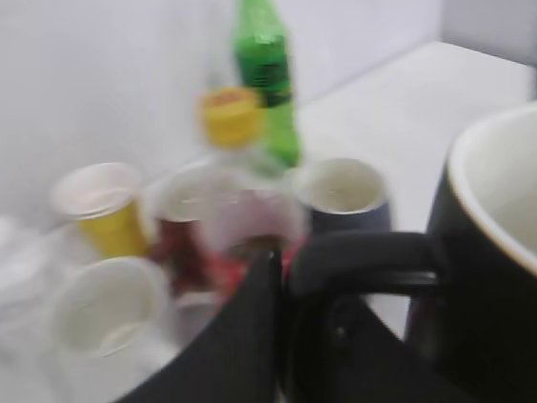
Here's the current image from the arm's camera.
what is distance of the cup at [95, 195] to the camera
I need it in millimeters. Approximately 432 millimeters.
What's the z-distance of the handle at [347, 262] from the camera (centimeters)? Approximately 8.0 centimeters.
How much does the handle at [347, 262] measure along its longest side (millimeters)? Approximately 26 millimeters.
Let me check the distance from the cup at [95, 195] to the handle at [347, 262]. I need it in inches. Approximately 15.6 inches.
